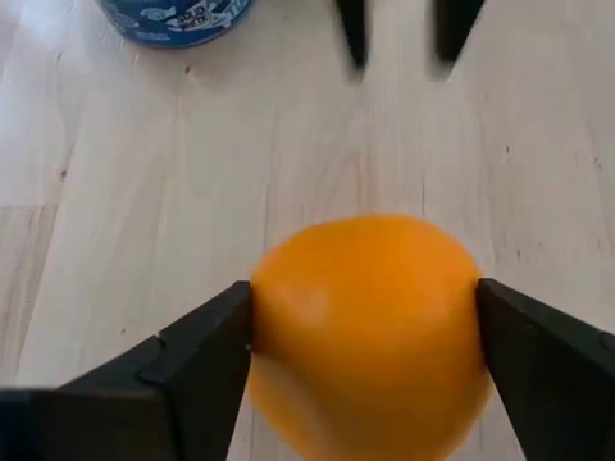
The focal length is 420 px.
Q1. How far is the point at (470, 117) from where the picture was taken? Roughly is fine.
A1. 159 millimeters

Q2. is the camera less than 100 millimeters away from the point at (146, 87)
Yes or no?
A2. no

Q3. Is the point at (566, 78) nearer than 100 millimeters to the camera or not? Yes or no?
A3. no

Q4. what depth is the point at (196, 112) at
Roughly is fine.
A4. 170 millimeters

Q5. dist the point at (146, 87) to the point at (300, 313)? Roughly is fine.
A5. 130 millimeters

